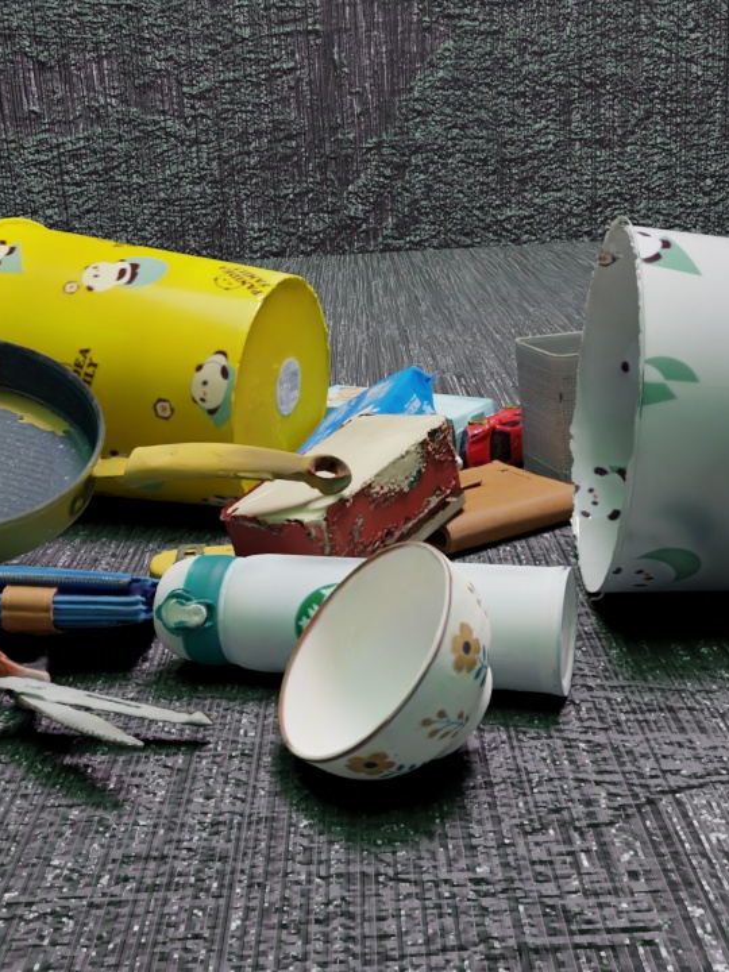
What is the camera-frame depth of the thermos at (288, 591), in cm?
66.3
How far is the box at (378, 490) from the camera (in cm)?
81.1
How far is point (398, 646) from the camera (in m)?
0.544
